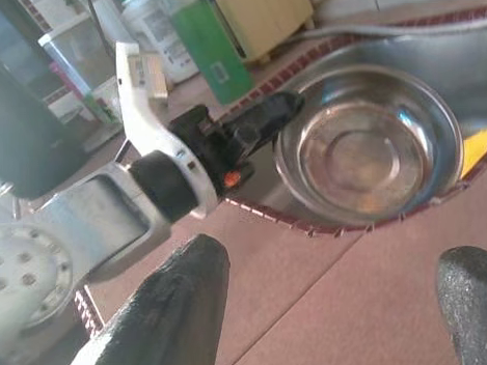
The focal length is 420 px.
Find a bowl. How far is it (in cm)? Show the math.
Position in the image: (371, 148)
Opposite edges: (278, 169), (453, 115)
Size in the image = √((453 − 278)² + (169 − 115)²) = 183 px
Real size ≈ 13.1 cm
Distance from the camera = focal length × real size ÷ size in the image = 420 × 13.1 ÷ 183 = 30.1 cm
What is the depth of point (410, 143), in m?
0.304
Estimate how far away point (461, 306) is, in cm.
8.8
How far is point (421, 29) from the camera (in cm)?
48.8
